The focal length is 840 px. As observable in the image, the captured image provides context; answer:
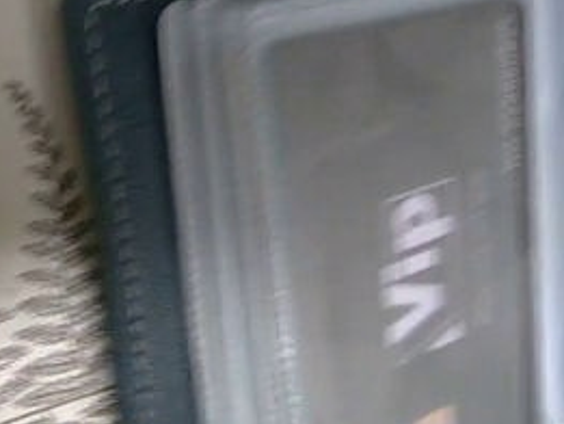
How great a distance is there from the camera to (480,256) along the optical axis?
15.8cm

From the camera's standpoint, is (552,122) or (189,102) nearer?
(189,102)

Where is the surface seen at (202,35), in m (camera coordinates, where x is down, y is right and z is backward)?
(-0.025, -0.011, -0.119)

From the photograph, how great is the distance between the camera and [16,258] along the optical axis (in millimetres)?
117

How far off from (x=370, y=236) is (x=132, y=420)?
0.048m

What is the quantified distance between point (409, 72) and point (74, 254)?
6.1 cm

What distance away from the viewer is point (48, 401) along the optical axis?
125 mm

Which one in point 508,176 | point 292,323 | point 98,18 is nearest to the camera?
point 98,18

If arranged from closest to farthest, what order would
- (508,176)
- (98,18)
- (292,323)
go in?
(98,18) → (292,323) → (508,176)

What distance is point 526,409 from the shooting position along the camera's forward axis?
0.178 metres

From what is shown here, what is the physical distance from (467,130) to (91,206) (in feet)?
0.222

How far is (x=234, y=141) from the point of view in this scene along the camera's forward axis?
125 mm

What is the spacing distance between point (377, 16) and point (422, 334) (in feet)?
0.190

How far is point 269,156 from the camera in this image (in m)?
0.127

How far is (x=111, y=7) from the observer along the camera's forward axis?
0.114m

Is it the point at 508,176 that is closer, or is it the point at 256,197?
the point at 256,197

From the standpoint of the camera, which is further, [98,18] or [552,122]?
[552,122]

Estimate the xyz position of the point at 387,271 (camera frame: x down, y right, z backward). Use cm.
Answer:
(1.0, 1.8, -14.6)

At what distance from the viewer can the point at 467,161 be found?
0.151 m

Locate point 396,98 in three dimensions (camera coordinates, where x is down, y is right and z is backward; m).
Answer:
(-0.019, 0.019, -0.138)

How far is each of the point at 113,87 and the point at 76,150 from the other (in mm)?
11

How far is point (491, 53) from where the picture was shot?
149 mm
